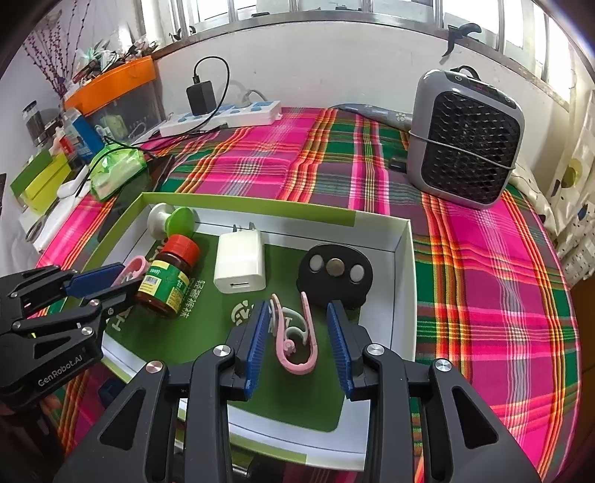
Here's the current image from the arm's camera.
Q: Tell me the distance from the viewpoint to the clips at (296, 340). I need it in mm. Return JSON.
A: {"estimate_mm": 125}
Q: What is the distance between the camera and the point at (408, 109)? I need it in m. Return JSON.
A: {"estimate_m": 0.35}
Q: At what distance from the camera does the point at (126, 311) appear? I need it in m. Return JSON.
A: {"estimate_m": 0.14}
